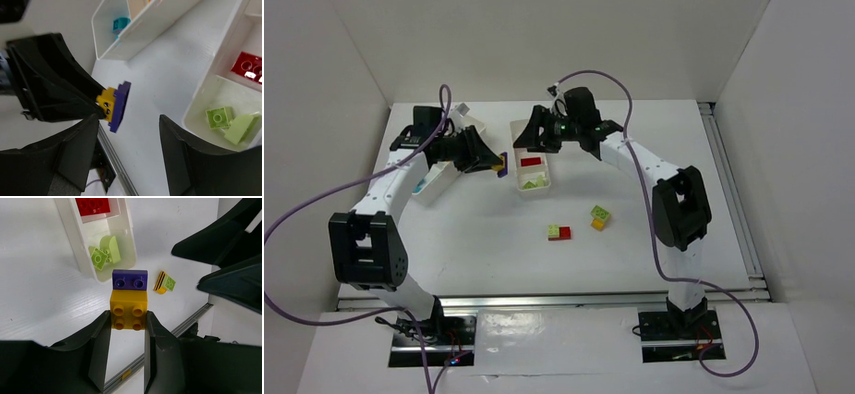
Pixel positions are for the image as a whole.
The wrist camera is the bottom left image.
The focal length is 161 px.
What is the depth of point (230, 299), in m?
0.149
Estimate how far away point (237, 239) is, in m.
0.189
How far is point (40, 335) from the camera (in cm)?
27.2
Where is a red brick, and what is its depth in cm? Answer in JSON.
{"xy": [92, 205], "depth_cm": 25.8}
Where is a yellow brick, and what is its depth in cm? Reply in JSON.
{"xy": [129, 308], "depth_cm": 13.5}
